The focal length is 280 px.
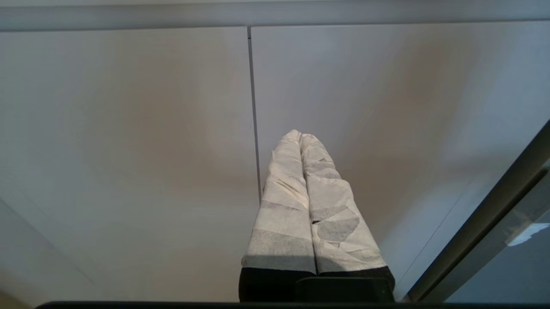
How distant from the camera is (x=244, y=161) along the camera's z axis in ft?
1.651

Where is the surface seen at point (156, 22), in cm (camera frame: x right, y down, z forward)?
(-14.3, -16.3, 33.9)

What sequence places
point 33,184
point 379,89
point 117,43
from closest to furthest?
point 117,43
point 379,89
point 33,184

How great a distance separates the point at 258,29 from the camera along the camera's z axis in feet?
1.143

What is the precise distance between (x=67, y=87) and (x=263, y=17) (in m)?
0.283

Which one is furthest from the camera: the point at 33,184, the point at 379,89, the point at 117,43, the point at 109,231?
the point at 109,231

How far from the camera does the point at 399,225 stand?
0.697 metres

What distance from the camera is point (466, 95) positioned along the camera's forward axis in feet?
1.435

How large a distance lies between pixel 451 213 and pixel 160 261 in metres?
0.742

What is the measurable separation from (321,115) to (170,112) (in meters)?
0.231

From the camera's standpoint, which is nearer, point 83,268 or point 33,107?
point 33,107

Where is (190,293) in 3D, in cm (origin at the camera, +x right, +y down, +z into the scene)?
(-26.9, 43.6, 89.7)

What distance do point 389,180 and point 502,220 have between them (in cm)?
32.5

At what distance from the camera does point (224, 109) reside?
1.396 ft

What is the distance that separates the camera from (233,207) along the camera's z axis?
594 millimetres

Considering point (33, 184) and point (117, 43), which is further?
point (33, 184)

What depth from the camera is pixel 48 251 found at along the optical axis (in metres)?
0.634

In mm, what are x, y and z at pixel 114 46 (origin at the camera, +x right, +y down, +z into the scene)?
(-200, -139, 351)

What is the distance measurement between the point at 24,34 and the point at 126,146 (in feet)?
0.619

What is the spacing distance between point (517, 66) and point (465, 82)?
71mm

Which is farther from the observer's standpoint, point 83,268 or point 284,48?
point 83,268

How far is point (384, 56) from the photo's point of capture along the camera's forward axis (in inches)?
15.10

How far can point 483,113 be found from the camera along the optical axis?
0.467 meters
